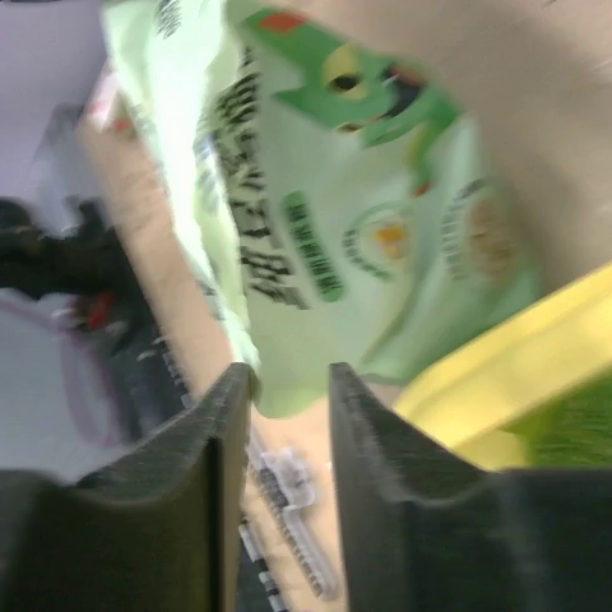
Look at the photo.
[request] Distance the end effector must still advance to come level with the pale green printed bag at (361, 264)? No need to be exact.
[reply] about 8 cm
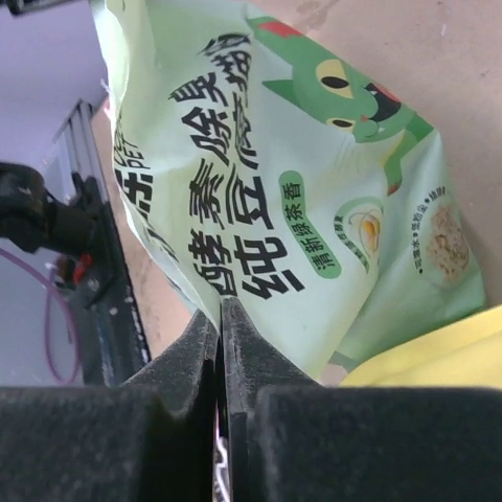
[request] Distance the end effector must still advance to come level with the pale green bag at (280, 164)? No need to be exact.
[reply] about 8 cm
